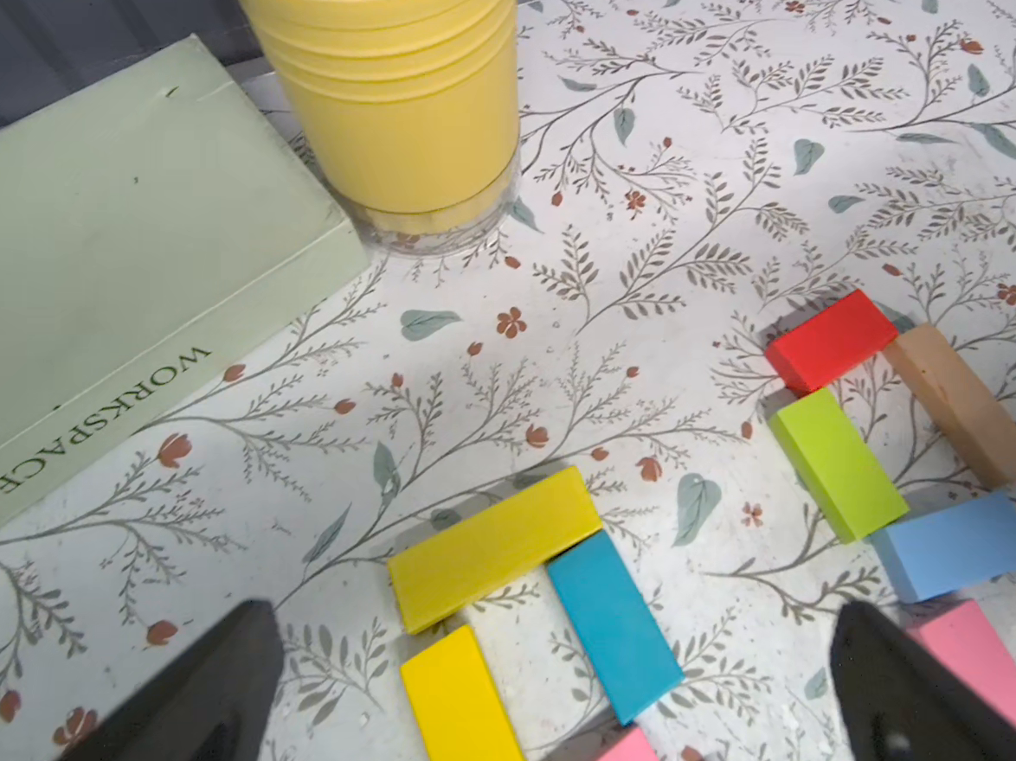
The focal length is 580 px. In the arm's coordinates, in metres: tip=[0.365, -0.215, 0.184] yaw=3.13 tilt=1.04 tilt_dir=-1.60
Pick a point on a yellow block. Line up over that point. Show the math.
Yellow block: pixel (490, 544)
Going straight down, the gripper lands at: (541, 667)
Offset right in the picture ≈ -0.022 m
Offset up in the picture ≈ 0.042 m
Picture right, in the arm's axes = (cos(yaw), sin(yaw)) = (cos(3.13), sin(3.13)) = (-1.000, 0.012)
Picture up, in the arm's axes = (-sin(yaw), cos(yaw)) = (-0.012, -1.000)
Move = offset right × picture right + offset up × picture up = -0.022 × (-1.000, 0.012) + 0.042 × (-0.012, -1.000) = (0.021, -0.042) m
Target = tip + move = (0.365, -0.215) + (0.021, -0.042) = (0.386, -0.257) m
Length of the move = √(0.021² + (-0.042)²) = 0.047 m
Lined up to begin with (within 0.02 m)? 0.047 ≥ 0.02, so no
